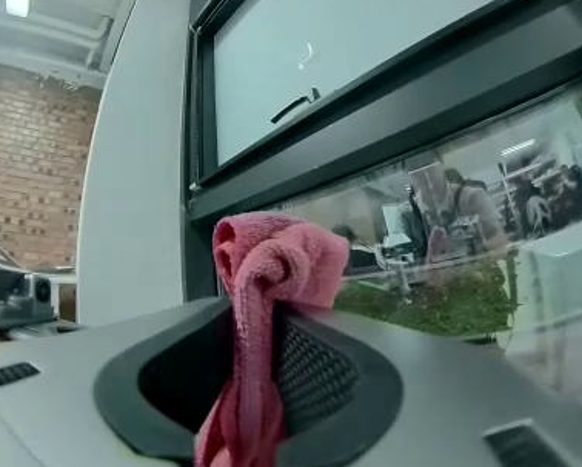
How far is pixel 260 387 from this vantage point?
0.357 ft

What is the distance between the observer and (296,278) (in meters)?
0.099

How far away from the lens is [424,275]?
38.0 cm

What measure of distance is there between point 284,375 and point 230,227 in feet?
0.238

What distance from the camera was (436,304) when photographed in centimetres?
36.5

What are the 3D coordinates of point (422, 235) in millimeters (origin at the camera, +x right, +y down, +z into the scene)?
(219, 9, 374)

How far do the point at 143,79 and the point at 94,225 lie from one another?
1.613 feet

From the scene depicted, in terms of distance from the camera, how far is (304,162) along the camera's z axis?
0.369 m

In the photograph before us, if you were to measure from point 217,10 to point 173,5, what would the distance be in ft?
0.877

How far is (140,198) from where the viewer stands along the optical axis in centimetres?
54.7

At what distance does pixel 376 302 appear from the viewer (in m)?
0.432

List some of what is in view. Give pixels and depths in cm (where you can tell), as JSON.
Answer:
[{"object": "pink cloth", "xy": [257, 347], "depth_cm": 10.4}, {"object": "glass", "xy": [491, 225]}]

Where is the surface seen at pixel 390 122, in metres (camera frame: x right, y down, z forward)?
(0.134, -0.139, 0.274)

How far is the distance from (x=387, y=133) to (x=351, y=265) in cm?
26.5

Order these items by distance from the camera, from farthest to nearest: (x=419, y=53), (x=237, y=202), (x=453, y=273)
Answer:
(x=237, y=202) > (x=453, y=273) > (x=419, y=53)

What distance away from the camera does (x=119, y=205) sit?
502 mm

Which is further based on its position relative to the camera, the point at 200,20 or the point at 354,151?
the point at 200,20

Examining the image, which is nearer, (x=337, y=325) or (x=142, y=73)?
(x=337, y=325)
